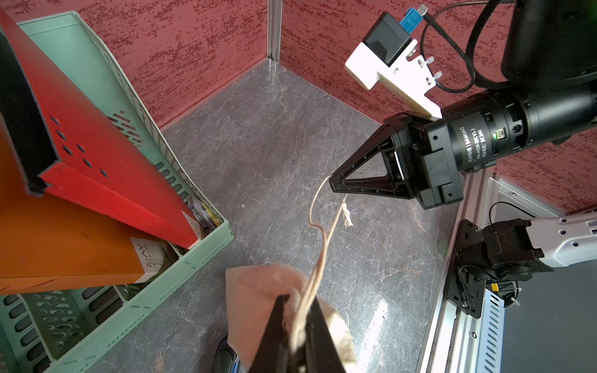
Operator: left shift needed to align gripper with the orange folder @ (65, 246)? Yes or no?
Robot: yes
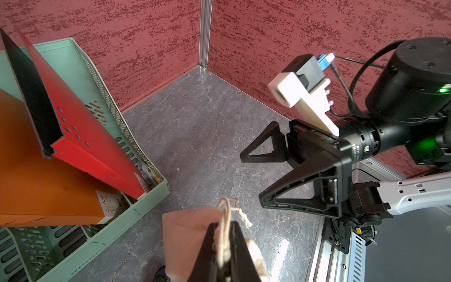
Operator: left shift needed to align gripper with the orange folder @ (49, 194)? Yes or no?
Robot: yes
